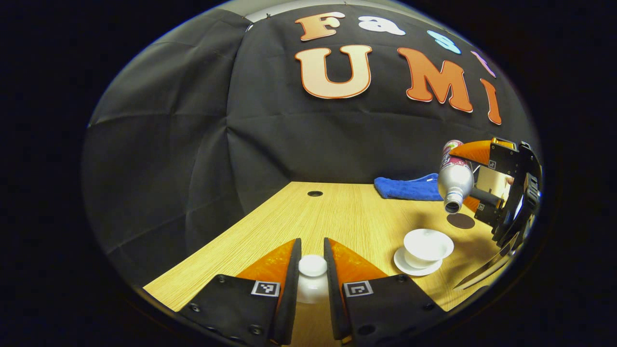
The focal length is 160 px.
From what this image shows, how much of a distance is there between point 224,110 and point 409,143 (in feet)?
2.56

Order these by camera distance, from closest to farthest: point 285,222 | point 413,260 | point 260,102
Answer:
point 413,260 < point 285,222 < point 260,102

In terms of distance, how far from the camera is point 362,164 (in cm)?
59.7

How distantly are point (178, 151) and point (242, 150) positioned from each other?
29.3 centimetres

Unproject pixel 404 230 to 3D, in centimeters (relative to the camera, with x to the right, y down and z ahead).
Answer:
(21.8, 14.0, 28.7)

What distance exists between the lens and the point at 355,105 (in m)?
0.51

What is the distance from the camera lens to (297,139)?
604 millimetres

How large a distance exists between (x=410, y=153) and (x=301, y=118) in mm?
473

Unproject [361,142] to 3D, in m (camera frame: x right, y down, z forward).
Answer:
(0.202, -0.152, 0.563)

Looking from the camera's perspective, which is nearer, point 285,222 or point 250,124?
point 285,222

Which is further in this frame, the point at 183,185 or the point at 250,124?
the point at 250,124

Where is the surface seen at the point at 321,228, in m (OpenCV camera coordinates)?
(0.029, 0.136, 0.338)

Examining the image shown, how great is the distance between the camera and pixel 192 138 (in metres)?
0.41

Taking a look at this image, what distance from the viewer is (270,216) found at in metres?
0.40

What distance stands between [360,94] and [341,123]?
0.16 meters

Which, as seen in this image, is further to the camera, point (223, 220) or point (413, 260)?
point (223, 220)

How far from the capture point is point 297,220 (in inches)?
14.82

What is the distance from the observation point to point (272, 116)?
576 mm

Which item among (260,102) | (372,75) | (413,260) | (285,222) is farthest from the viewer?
(260,102)

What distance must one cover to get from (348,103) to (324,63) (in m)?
0.23

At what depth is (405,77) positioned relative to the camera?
392 millimetres

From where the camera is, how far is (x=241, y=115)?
568 millimetres

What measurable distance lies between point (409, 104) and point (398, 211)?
45.8cm
